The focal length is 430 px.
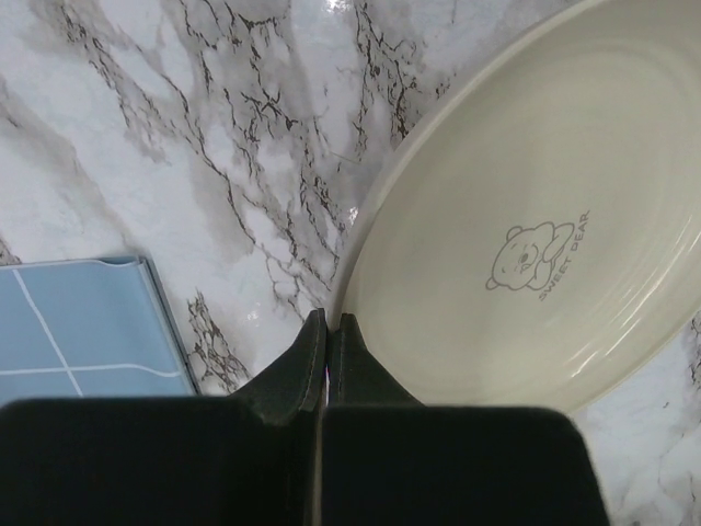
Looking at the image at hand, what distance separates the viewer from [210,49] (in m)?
0.181

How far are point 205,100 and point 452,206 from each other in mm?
121

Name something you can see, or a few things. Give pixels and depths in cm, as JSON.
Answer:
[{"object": "cream plate", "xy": [526, 219], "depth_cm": 17.2}]

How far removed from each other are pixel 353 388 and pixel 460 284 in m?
0.105

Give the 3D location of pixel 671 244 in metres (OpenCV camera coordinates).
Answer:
(0.147, -0.011, 0.196)

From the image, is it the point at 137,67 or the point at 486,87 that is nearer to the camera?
the point at 486,87

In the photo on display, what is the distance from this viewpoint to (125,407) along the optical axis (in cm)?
3.4

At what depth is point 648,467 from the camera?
279mm

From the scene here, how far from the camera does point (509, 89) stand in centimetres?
12.8

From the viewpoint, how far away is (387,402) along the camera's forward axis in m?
0.076

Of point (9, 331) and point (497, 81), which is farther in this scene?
point (9, 331)

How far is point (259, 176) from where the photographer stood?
20.5 centimetres

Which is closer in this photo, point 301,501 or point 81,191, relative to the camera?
point 301,501

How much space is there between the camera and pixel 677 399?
0.252 metres

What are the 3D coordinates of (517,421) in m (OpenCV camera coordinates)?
(0.013, 0.012, 0.033)

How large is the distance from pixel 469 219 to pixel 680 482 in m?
0.269

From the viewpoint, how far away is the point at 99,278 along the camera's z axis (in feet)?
0.765

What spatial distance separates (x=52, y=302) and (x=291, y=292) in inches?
5.53
